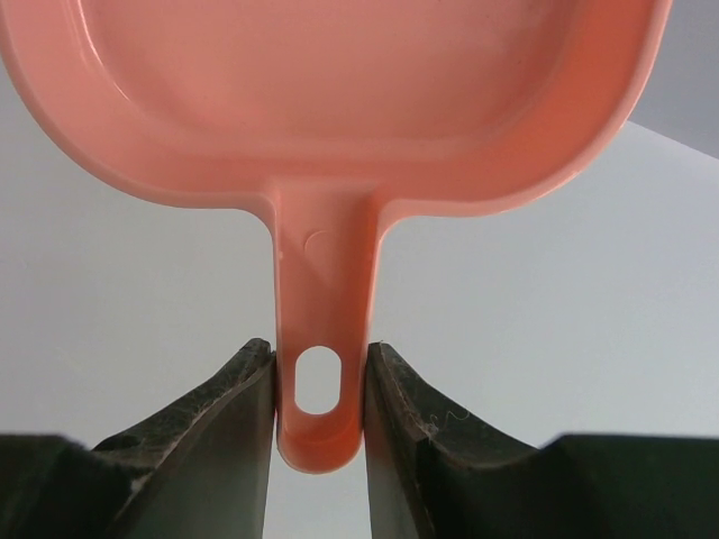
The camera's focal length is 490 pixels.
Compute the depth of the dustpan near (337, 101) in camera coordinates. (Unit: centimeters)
13.0 centimeters
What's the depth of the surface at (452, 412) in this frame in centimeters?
7.6 centimeters
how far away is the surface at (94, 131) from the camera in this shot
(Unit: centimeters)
10.7 centimeters
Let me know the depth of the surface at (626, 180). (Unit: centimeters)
48.2 centimeters
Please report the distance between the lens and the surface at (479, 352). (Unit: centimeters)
43.5 centimeters
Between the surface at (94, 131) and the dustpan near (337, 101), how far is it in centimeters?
6.1 centimeters
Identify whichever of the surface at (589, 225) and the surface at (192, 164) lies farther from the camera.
The surface at (589, 225)
